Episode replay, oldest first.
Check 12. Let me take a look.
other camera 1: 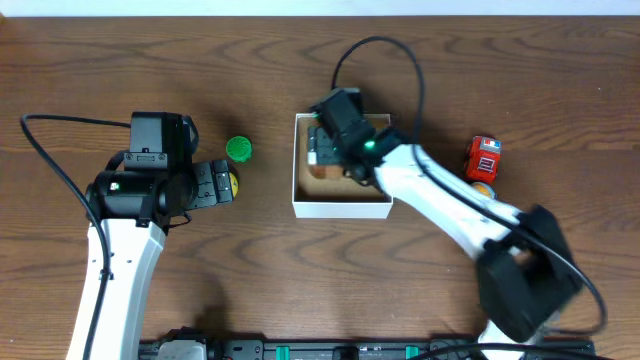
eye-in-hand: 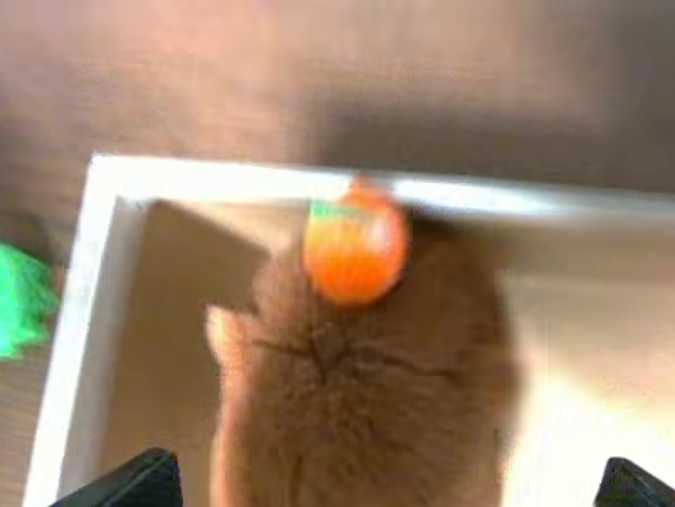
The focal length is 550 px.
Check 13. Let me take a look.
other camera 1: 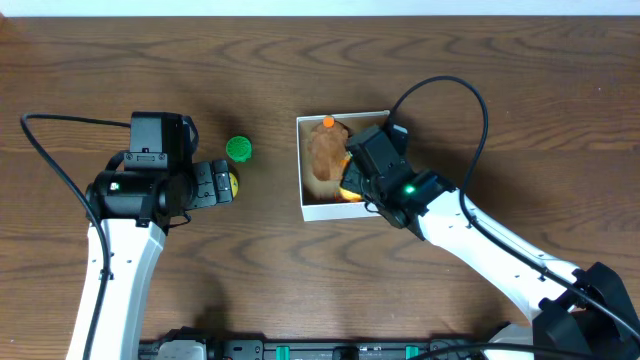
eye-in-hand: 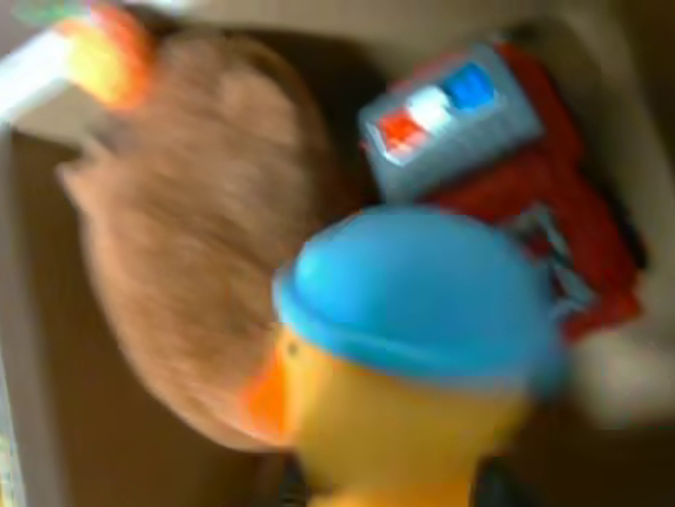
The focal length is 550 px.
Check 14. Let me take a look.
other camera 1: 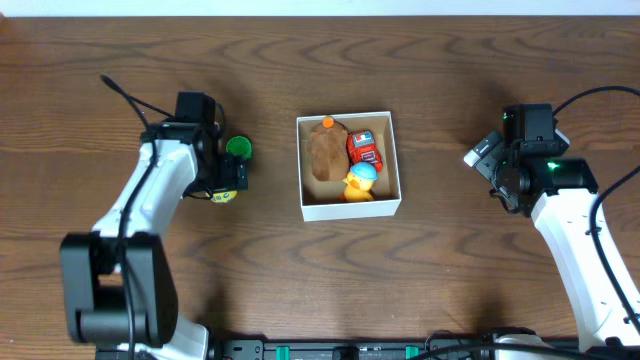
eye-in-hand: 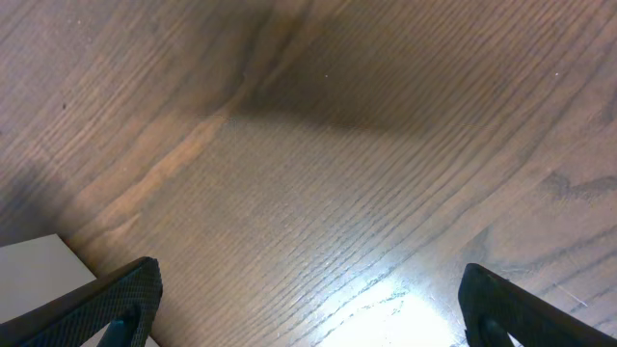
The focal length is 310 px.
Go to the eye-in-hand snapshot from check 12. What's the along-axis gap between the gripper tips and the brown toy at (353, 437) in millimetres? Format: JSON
{"result_mm": 17}
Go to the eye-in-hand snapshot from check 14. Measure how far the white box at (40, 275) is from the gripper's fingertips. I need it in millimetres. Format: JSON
{"result_mm": 240}
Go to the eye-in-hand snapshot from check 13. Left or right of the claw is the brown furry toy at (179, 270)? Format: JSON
{"result": "left"}
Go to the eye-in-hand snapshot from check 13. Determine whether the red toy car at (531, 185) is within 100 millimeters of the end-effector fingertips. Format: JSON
{"result": true}
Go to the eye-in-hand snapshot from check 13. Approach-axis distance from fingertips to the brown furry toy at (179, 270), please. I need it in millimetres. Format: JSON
{"result_mm": 43}
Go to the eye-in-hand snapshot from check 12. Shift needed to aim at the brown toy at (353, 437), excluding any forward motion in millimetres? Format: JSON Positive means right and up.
{"right_mm": -6, "up_mm": 0}
